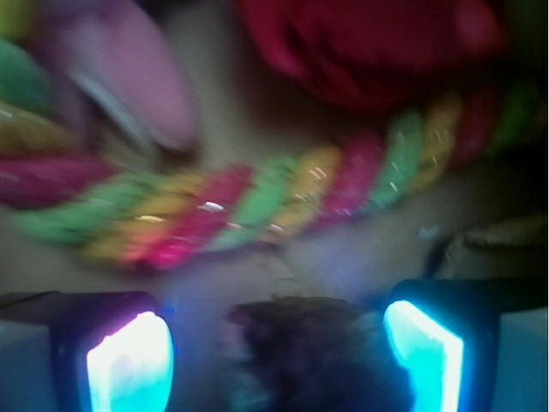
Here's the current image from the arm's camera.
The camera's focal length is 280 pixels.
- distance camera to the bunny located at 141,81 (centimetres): 5.3
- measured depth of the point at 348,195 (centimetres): 5.7
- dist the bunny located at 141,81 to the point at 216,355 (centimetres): 6.2
